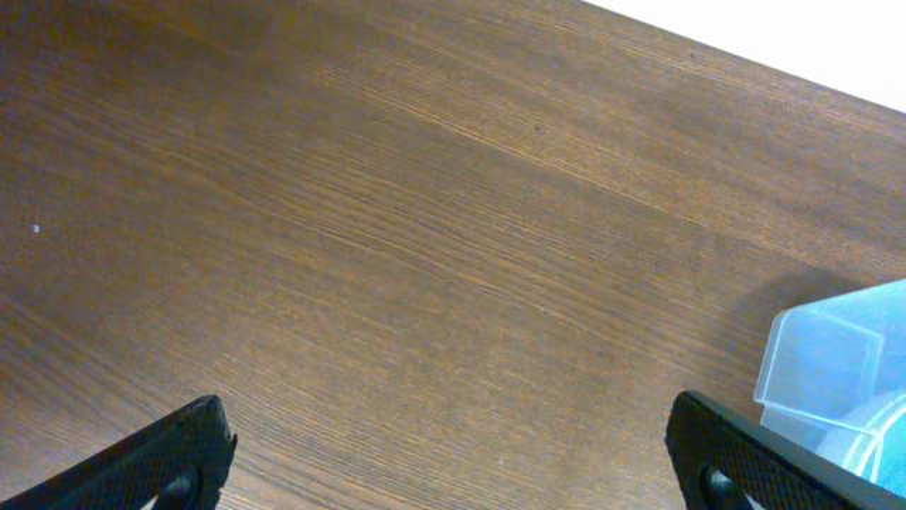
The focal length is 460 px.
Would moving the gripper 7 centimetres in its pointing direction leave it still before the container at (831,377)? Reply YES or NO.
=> YES
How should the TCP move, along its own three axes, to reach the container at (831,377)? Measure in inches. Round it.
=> right 10, down 5 and forward 7
